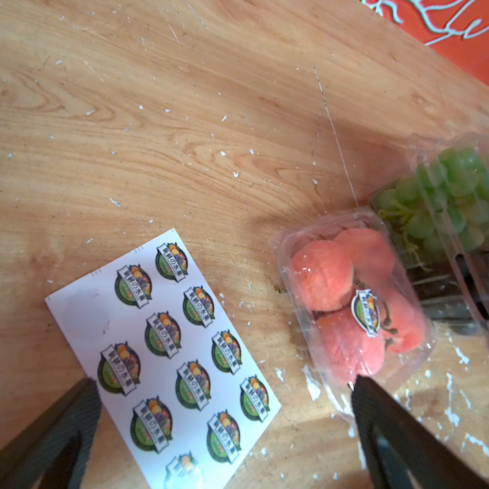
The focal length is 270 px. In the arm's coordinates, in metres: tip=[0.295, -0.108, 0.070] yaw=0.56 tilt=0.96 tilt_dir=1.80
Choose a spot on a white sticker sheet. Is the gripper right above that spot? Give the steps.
White sticker sheet: at (165, 351)
Going straight down, the gripper lands at: (177, 382)
Offset right in the image ≈ -0.008 m
Offset up in the image ≈ 0.014 m
Image right, in the arm's axes = (cos(yaw), sin(yaw)) = (cos(0.56), sin(0.56)) = (0.847, 0.531)
Image up, in the arm's axes = (-sin(yaw), cos(yaw)) = (-0.531, 0.847)
Move = offset right × image right + offset up × image up = -0.008 × (0.847, 0.531) + 0.014 × (-0.531, 0.847) = (-0.014, 0.008) m
Target = tip + move = (0.295, -0.108) + (-0.014, 0.008) = (0.281, -0.100) m
Length of the move = √((-0.014)² + 0.008²) = 0.016 m
Lined up (within 0.02 m)? 0.016 < 0.02, so yes
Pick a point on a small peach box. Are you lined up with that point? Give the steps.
Small peach box: at (334, 271)
Going straight down, the gripper lands at: (177, 382)
Offset right in the image ≈ 0.090 m
Offset up in the image ≈ 0.059 m
Image right, in the arm's axes = (cos(yaw), sin(yaw)) = (cos(0.56), sin(0.56)) = (0.847, 0.531)
Image up, in the arm's axes = (-sin(yaw), cos(yaw)) = (-0.531, 0.847)
Move = offset right × image right + offset up × image up = 0.090 × (0.847, 0.531) + 0.059 × (-0.531, 0.847) = (0.045, 0.098) m
Target = tip + move = (0.295, -0.108) + (0.045, 0.098) = (0.340, -0.010) m
Length of the move = √(0.045² + 0.098²) = 0.108 m
Lined up (within 0.02 m)? 0.108 ≥ 0.02, so no
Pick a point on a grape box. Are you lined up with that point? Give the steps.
Grape box: at (453, 207)
Going straight down, the gripper lands at: (177, 382)
Offset right in the image ≈ 0.186 m
Offset up in the image ≈ 0.109 m
Image right, in the arm's axes = (cos(yaw), sin(yaw)) = (cos(0.56), sin(0.56)) = (0.847, 0.531)
Image up, in the arm's axes = (-sin(yaw), cos(yaw)) = (-0.531, 0.847)
Move = offset right × image right + offset up × image up = 0.186 × (0.847, 0.531) + 0.109 × (-0.531, 0.847) = (0.100, 0.191) m
Target = tip + move = (0.295, -0.108) + (0.100, 0.191) = (0.395, 0.083) m
Length of the move = √(0.100² + 0.191²) = 0.216 m
Lined up (within 0.02 m)? 0.216 ≥ 0.02, so no
